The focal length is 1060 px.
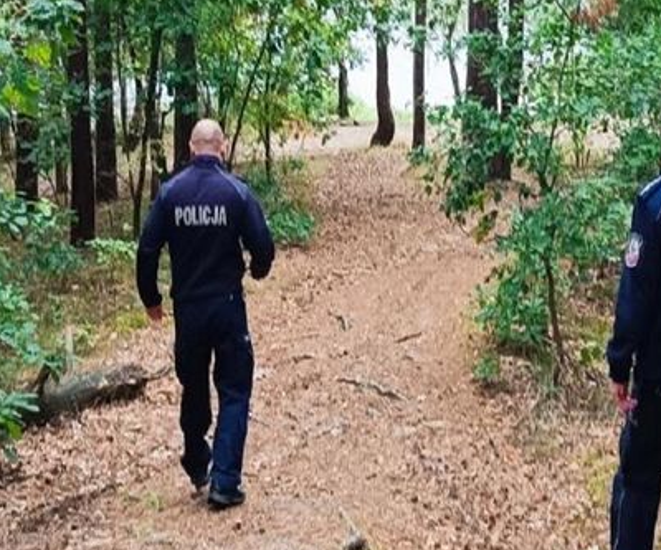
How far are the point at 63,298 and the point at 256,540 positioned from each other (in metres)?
8.06

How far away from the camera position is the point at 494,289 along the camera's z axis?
10612mm

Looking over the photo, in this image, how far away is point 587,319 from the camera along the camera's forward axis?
9863 millimetres

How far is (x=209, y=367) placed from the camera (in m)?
6.47

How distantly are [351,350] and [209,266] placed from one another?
4293mm

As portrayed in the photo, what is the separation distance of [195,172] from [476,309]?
5308 millimetres

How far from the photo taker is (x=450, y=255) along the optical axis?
14.2 m

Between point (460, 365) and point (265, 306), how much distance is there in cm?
314

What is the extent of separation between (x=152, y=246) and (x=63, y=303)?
23.0 ft

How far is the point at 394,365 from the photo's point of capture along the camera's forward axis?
9.75 m

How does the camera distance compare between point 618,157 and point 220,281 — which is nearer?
point 220,281

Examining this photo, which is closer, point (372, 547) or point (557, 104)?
point (372, 547)

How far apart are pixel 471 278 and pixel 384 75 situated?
532 inches

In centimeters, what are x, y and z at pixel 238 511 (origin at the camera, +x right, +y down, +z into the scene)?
(-50, 131, 609)

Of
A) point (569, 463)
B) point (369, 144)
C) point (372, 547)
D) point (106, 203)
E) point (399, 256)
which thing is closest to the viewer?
point (372, 547)

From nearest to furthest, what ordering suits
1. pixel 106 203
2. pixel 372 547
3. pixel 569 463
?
1. pixel 372 547
2. pixel 569 463
3. pixel 106 203

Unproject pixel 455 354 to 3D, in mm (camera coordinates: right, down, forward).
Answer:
(1182, 741, 9963)

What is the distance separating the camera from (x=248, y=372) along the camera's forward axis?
625cm

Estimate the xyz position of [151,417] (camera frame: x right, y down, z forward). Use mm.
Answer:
(-1340, 1071, 8357)

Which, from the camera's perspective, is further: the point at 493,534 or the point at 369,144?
the point at 369,144

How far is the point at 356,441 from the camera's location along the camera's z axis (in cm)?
765

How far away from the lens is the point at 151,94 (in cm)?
1489

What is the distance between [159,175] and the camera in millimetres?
16679
